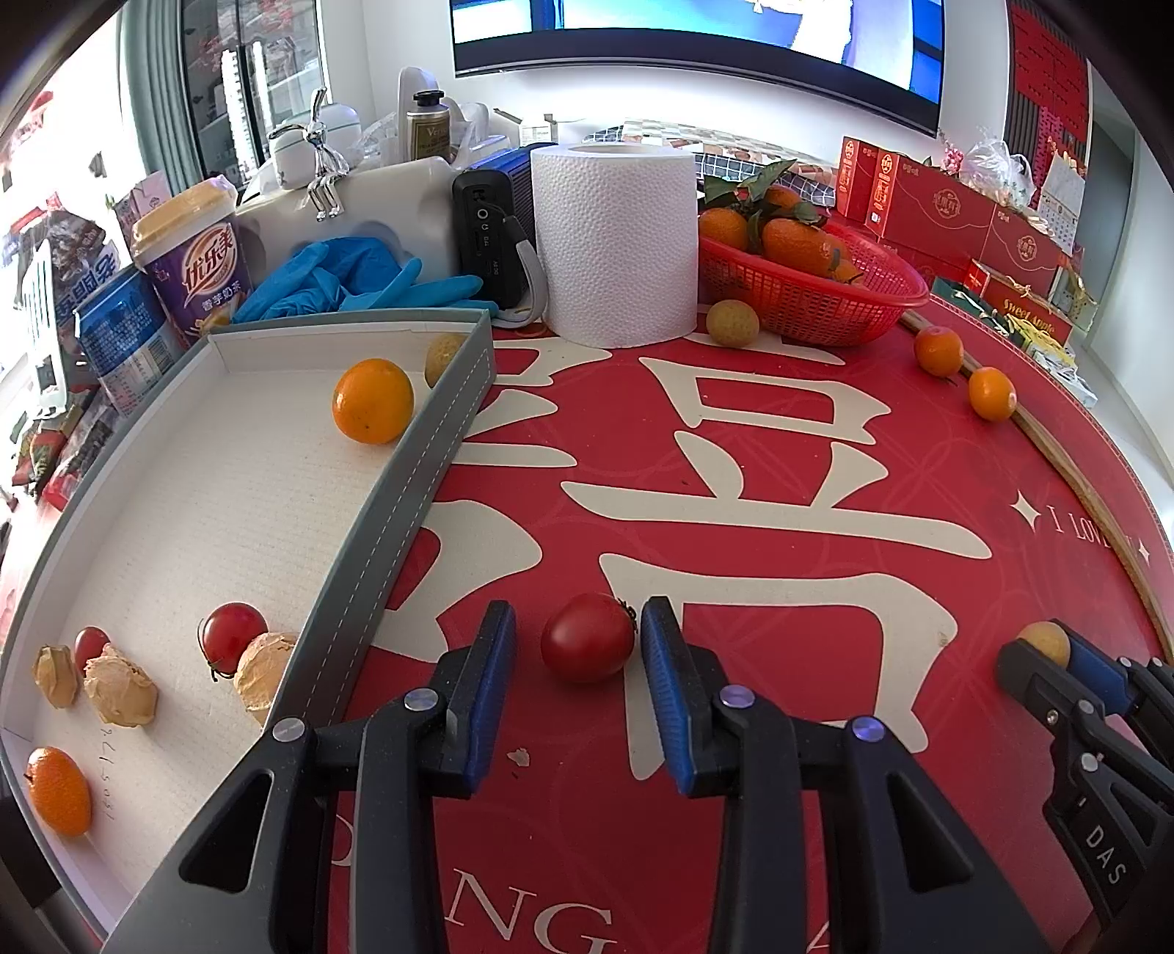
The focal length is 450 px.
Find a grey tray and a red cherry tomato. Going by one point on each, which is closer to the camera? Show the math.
Grey tray: pixel (410, 470), depth: about 13.5 cm
Red cherry tomato: pixel (588, 637), depth: about 10.9 cm
Compare the depths: 10.9 < 13.5
Closer: red cherry tomato
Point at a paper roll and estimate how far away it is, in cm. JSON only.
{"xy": [614, 241], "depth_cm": 17.6}
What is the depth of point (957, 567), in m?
0.131
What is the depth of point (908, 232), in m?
0.874
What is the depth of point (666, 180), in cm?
15.6
